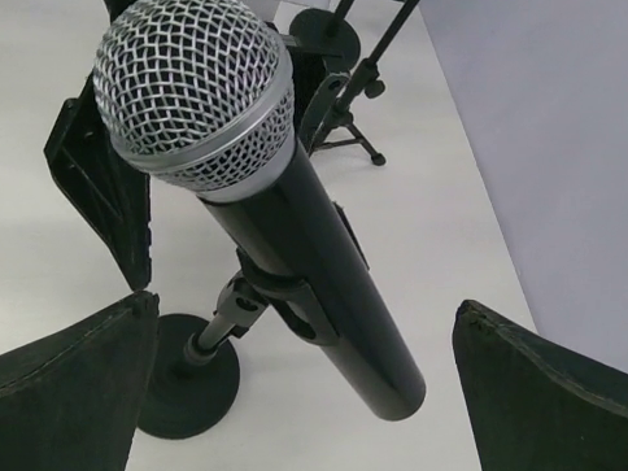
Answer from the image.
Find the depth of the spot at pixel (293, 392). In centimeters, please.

50.8 centimeters

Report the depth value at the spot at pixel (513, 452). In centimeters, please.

10.4 centimeters

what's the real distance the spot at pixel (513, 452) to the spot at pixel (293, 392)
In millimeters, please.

424 millimeters

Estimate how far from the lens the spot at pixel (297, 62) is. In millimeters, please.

270 millimeters

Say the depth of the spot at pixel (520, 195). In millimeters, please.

698 millimeters

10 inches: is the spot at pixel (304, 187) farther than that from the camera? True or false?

false

